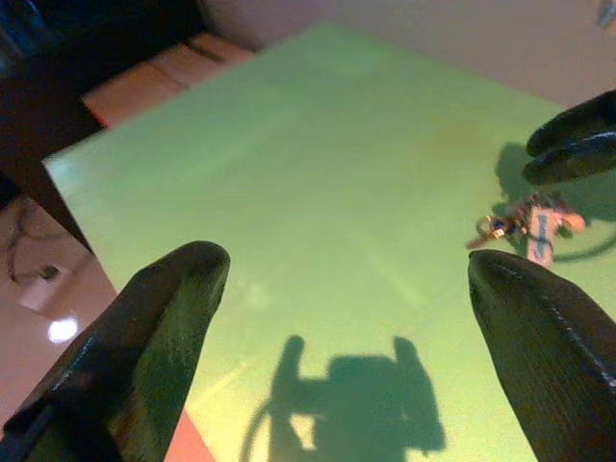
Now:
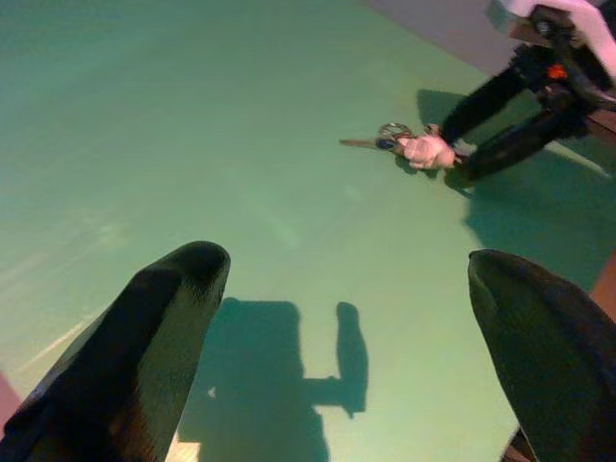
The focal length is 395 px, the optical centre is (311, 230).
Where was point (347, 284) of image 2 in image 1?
[469, 344]
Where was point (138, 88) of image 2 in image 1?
[275, 169]
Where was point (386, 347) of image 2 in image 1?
[513, 411]
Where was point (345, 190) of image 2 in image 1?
[462, 251]
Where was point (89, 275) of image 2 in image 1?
[243, 329]
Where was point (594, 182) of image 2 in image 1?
out of view
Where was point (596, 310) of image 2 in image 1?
on the gripper
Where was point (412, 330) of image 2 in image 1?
hidden
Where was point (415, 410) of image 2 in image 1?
out of view
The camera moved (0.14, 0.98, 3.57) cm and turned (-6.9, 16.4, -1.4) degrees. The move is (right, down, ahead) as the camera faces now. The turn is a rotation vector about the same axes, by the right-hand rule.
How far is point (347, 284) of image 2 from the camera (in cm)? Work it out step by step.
Same point in image 1: (469, 344)
Lens distortion: small
Corrected for the turn = (469, 344) rotated by (6.9, -16.4, 1.4) degrees = (344, 290)
Parallax in y = 290 - 284 = 6 px, too small to triangulate
Depth by eye ≈ 25.9 cm
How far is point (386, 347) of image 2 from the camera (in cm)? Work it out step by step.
Same point in image 1: (513, 411)
Lens distortion: small
Corrected for the turn = (513, 411) rotated by (6.9, -16.4, 1.4) degrees = (377, 346)
Parallax in x = 377 - 386 = -9 px, too small to triangulate
Depth by eye ≈ 24.0 cm
